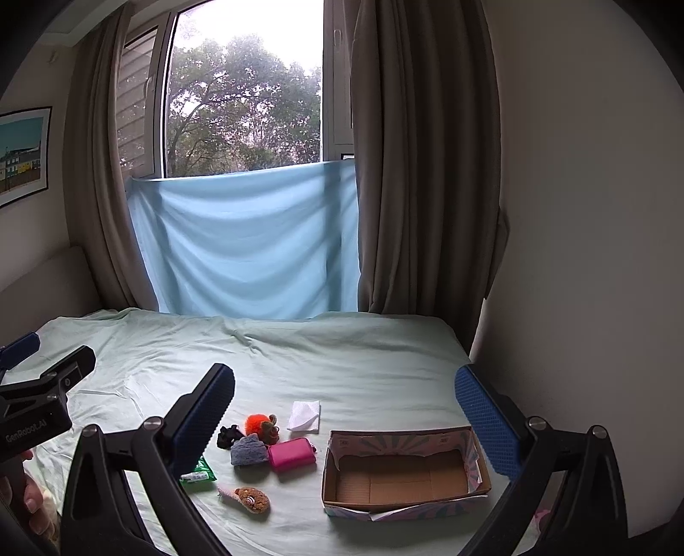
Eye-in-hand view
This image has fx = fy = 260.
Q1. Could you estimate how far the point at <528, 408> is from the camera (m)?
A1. 0.618 meters.

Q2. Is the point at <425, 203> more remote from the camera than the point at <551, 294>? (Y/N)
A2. Y.

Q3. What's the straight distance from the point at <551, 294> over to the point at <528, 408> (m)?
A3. 0.366 meters.

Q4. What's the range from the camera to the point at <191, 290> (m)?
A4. 1.237 meters.

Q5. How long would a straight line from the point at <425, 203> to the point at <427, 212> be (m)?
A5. 0.036 meters.

